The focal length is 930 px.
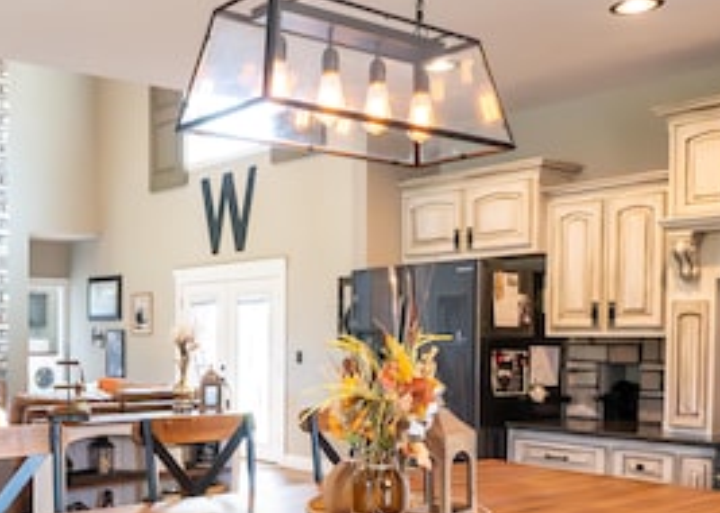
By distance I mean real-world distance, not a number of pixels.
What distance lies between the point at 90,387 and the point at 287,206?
331cm

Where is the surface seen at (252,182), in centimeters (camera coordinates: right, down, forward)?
(-99, -65, 851)

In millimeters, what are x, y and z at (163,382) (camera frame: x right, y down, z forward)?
(-2059, 1305, 9465)

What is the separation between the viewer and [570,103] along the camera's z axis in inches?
226

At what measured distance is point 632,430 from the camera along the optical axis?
15.6 ft

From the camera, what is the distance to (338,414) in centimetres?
208

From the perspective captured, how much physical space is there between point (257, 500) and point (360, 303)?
3.38m

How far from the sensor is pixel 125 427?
312 centimetres

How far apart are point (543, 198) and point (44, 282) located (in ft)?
25.2

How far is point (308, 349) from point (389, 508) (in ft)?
19.0

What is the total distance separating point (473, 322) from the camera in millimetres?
5124

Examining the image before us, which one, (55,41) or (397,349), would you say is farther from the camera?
(55,41)

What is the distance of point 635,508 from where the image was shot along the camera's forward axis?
102 inches

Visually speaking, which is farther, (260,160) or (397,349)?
(260,160)

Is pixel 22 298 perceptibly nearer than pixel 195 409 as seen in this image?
No

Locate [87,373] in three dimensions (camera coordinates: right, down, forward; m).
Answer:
(-3.27, 1.39, 10.76)

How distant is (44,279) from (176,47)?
301 inches

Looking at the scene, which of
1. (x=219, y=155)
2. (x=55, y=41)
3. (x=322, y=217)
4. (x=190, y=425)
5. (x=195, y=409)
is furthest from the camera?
(x=219, y=155)

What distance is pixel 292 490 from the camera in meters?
2.78

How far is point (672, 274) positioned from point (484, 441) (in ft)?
4.10

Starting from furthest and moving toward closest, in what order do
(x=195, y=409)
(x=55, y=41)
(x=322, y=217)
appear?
(x=322, y=217) > (x=195, y=409) > (x=55, y=41)

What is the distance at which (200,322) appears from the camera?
907cm

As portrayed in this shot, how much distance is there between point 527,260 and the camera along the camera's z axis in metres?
5.60
